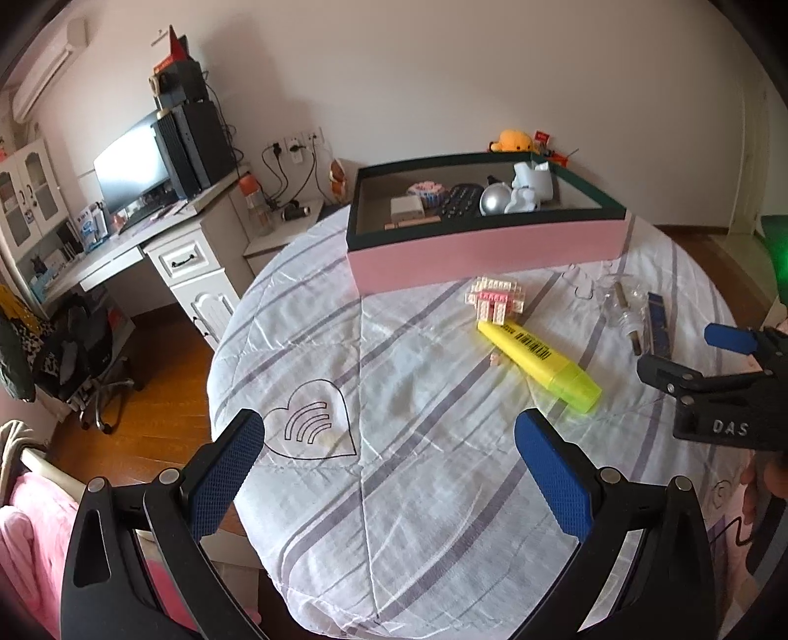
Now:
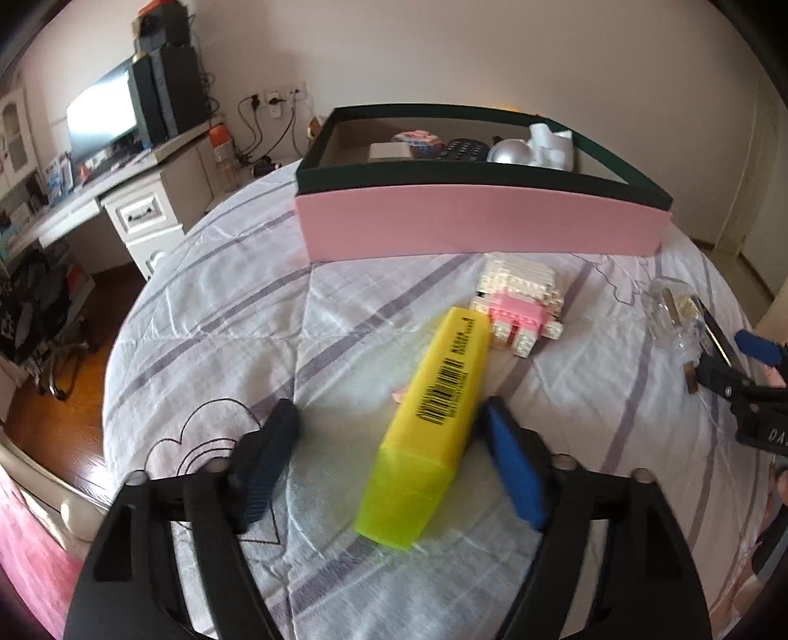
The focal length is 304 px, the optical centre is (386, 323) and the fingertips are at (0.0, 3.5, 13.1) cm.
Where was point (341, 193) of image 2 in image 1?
[377, 249]
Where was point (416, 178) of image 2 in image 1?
[427, 234]
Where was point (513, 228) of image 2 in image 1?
[497, 258]
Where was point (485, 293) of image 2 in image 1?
[474, 304]
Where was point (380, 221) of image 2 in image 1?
[404, 265]
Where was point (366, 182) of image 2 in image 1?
[393, 240]
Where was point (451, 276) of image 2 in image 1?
[453, 295]
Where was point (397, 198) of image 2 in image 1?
[415, 249]
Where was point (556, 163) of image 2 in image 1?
[529, 201]
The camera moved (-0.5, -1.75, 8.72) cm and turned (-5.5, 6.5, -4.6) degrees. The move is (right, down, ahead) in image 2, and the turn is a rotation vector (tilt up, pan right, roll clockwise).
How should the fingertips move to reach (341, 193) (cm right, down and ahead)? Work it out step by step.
Match in image 1: (377, 249)
Lens distortion: too large to triangulate
Depth: about 14.7 cm
Right of the camera: about -2.3 cm
Down from the camera: about -6.8 cm
Offset = (right, down, depth) - fingertips = (-2.3, -6.8, 14.7) - (0.0, 3.5, 13.1) = (-2.3, -10.3, 1.6) cm
Between the fingers? no
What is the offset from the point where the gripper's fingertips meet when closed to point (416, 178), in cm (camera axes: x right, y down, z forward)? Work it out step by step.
Match in image 1: (427, 234)
Lens distortion: too large to triangulate
Depth: about 14.5 cm
Right of the camera: about 1.6 cm
Down from the camera: about -7.5 cm
Offset = (right, down, depth) - fingertips = (1.6, -7.5, 14.5) - (0.0, 3.5, 13.1) = (1.6, -11.0, 1.4) cm
Between the fingers? no
